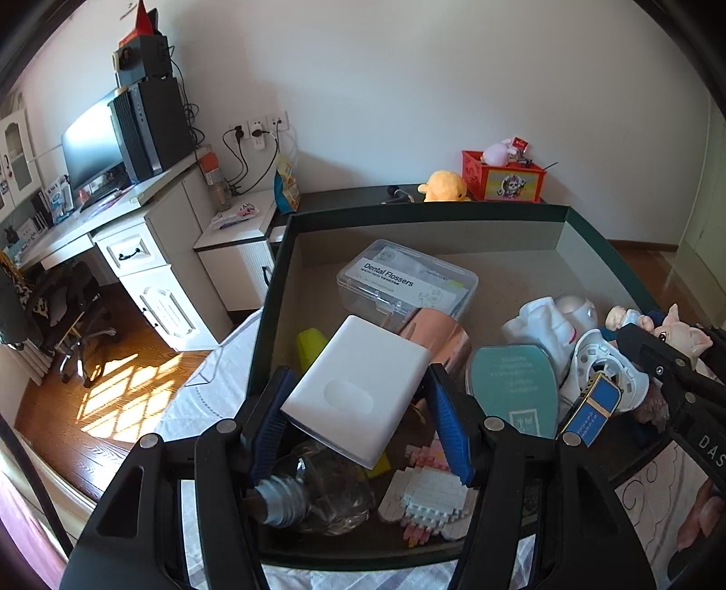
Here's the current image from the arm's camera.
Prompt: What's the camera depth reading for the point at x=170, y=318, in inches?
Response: The camera is 36.9 inches from the point at x=170, y=318.

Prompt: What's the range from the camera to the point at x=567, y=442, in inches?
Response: 2.3 inches from the camera.

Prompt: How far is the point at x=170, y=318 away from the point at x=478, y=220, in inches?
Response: The distance is about 44.1 inches.

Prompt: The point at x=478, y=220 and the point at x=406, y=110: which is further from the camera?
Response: The point at x=406, y=110, I'd say.

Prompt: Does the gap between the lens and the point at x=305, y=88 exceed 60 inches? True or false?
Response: false

